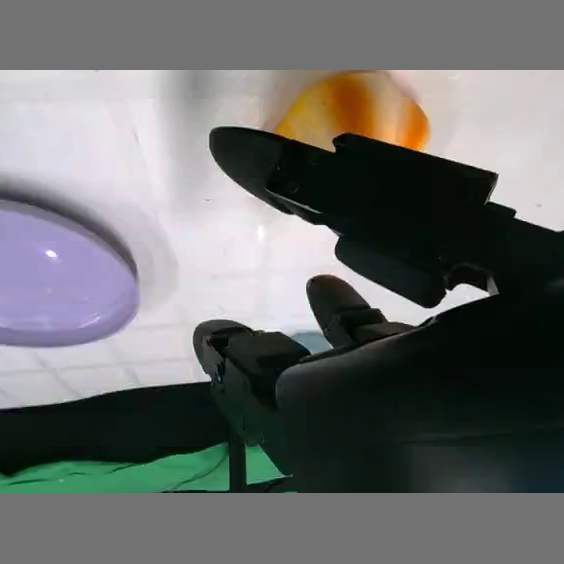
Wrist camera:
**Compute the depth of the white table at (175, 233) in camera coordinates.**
approximately 31.3 centimeters

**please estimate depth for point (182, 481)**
approximately 62.9 centimeters

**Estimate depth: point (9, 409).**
approximately 57.2 centimeters

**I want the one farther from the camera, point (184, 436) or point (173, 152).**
point (184, 436)

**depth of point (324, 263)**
approximately 37.3 centimeters

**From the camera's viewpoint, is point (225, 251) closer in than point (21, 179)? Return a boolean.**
false

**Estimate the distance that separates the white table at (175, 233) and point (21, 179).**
approximately 11.2 centimeters

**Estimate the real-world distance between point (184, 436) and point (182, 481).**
approximately 11.6 centimeters

